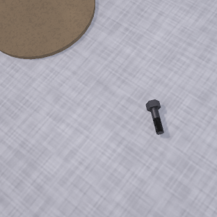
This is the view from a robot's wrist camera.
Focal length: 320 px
(1) The coaster near [38, 11] — depth? Roughly is fine. Say it as you would aloud.
Solution: thirty centimetres
(2) how far away is the bolt near [155, 115] from the camera in this shot
Roughly is fine. Say it as you would aloud.
Solution: twenty-four centimetres
(3) Estimate the distance from the camera to the spot at pixel [201, 67]. Roughly is fine. Say it as you would aloud.
Solution: twenty-five centimetres
(4) The spot at pixel [54, 16]: how much farther than the spot at pixel [6, 200]? Roughly is fine. Say it as you would aloud.
Solution: five centimetres
